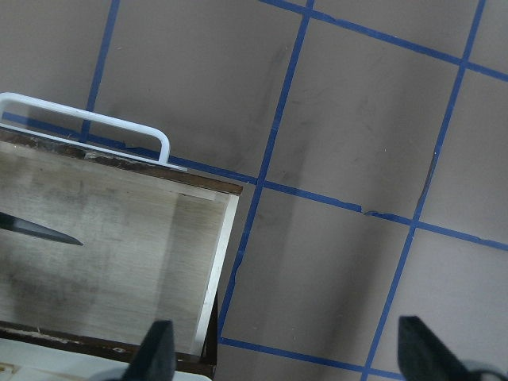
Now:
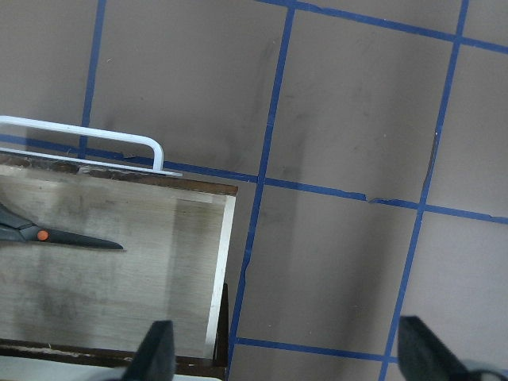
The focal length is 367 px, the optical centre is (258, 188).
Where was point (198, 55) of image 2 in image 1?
[210, 53]
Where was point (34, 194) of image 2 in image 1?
[34, 175]
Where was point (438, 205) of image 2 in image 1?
[431, 223]
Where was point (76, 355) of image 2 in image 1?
[65, 341]
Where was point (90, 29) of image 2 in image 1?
[104, 15]
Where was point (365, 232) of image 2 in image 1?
[357, 244]
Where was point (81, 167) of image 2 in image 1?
[87, 153]
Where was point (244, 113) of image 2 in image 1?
[250, 114]
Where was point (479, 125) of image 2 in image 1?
[477, 149]
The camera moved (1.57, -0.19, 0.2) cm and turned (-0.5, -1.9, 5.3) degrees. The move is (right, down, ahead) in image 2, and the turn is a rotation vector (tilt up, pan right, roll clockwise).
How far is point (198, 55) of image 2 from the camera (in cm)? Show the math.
In image 1: (210, 53)
Lens distortion: small
Without the rotation = (210, 53) rotated by (0.5, 1.9, -5.3) degrees = (210, 54)
Parallax in x = 210 - 198 = 12 px
Pixels from centre = 210 - 258 = -48 px
Depth = (focal length × move right - pixels from centre × move ahead) / parallax = (367 × 1.57 - (-48) × 0.2) / 12 = (576.19 - (-9.6)) / 12 = 585.79 / 12 = 48.8 cm
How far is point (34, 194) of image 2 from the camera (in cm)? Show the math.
In image 1: (34, 175)
Lens distortion: small
Without the rotation = (34, 175) rotated by (0.5, 1.9, -5.3) degrees = (50, 192)
Parallax in x = 50 - 34 = 16 px
Pixels from centre = 50 - 258 = -208 px
Depth = (focal length × move right - pixels from centre × move ahead) / parallax = (367 × 1.57 - (-208) × 0.2) / 16 = (576.19 - (-41.6)) / 16 = 617.79 / 16 = 38.6 cm
